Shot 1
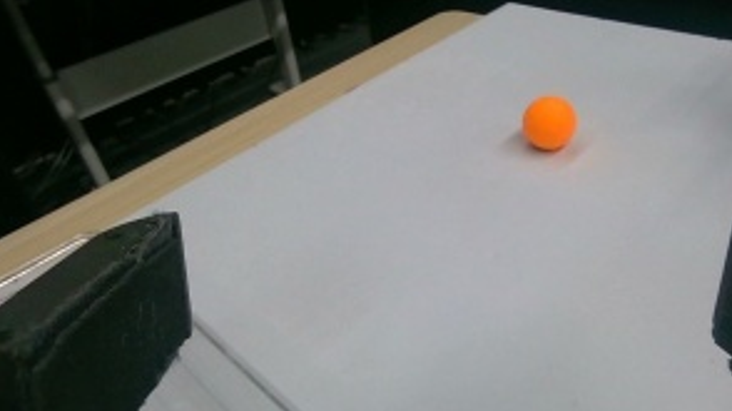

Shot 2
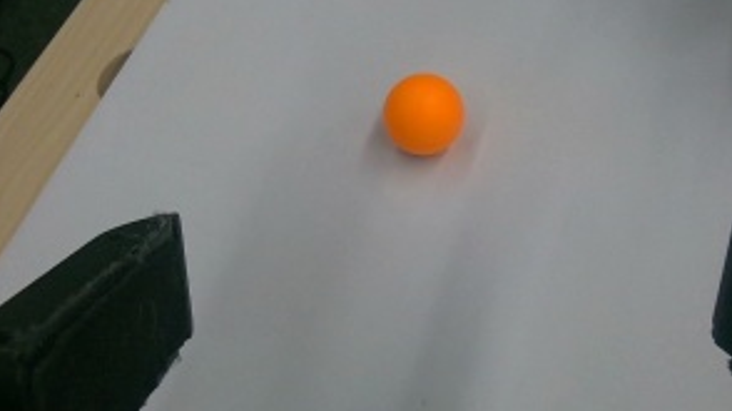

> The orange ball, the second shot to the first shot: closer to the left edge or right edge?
right edge
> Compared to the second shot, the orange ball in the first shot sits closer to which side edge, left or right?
right
